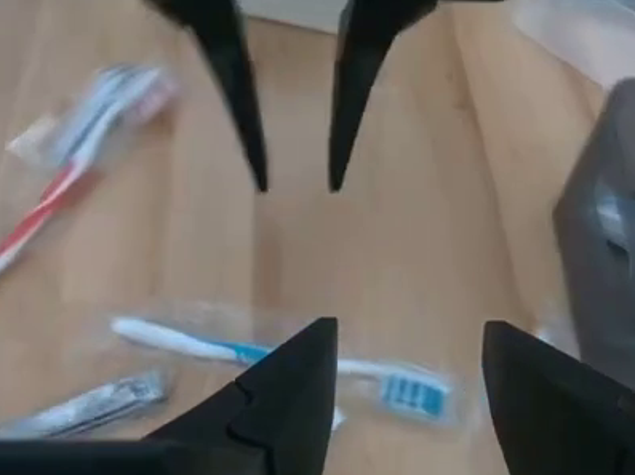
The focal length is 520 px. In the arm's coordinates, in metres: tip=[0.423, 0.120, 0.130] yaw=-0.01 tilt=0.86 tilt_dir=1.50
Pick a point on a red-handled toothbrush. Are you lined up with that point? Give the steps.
Red-handled toothbrush: at (48, 199)
Going straight down, the gripper lands at: (375, 441)
Offset right in the image ~ -0.170 m
Offset up in the image ~ 0.115 m
Image right, in the arm's axes = (cos(yaw), sin(yaw)) = (cos(-0.01), sin(-0.01)) = (1.000, -0.010)
Image up, in the arm's axes = (-sin(yaw), cos(yaw)) = (0.010, 1.000)
Move = offset right * image right + offset up * image up = -0.170 * (1.000, -0.010) + 0.115 * (0.010, 1.000) = (-0.169, 0.117) m
New position = tip + move = (0.423, 0.120) + (-0.169, 0.117) = (0.254, 0.237) m
Distance to move = sqrt((-0.169)**2 + 0.117**2) = 0.206 m
Lined up (within 0.02 m)? 0.206 >= 0.02, so no
